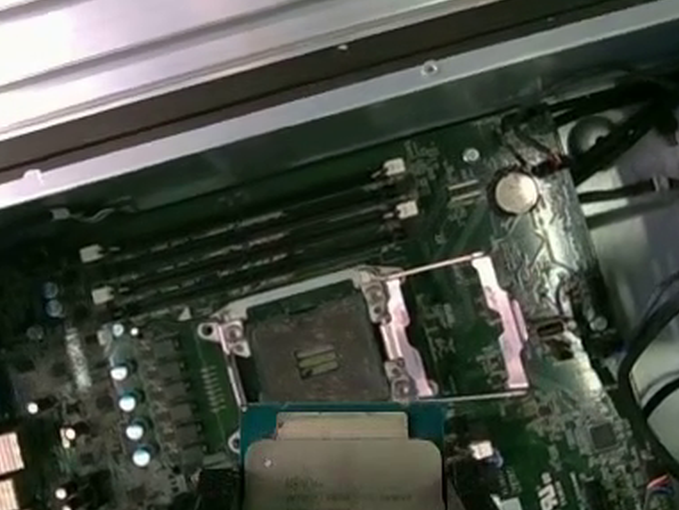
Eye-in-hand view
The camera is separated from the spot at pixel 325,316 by 340 millimetres.
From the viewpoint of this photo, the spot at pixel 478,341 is 345 millimetres away.
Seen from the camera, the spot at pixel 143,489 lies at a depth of 337 millimetres.
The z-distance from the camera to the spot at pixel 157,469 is 338 millimetres.
